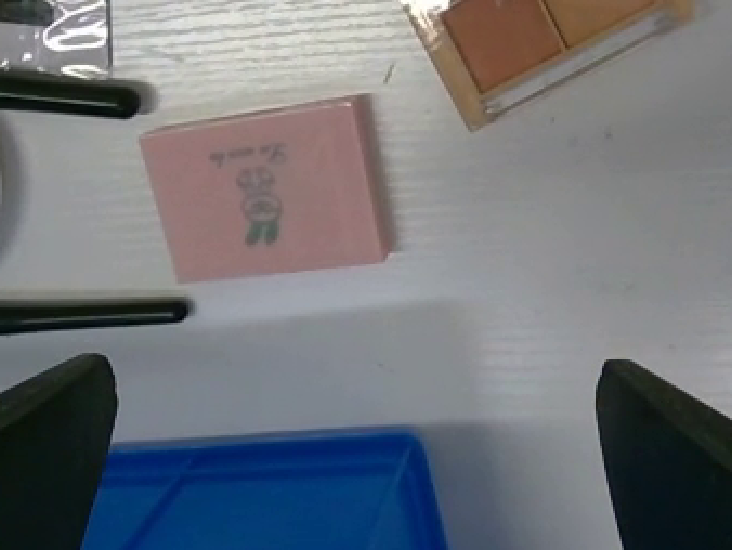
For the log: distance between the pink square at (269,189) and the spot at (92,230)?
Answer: 7.4 centimeters
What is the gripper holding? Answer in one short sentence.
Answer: The gripper isn't holding anything.
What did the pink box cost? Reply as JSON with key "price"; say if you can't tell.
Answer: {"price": "can't tell from the photo"}
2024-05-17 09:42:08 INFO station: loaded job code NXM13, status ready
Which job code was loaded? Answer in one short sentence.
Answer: The loaded job code was NXM13.
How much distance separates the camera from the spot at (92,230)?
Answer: 30.1 centimeters
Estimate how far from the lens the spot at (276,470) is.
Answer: 29.3 centimeters
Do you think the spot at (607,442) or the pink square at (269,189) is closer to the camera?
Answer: The spot at (607,442)
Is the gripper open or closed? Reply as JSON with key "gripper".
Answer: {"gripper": "open"}
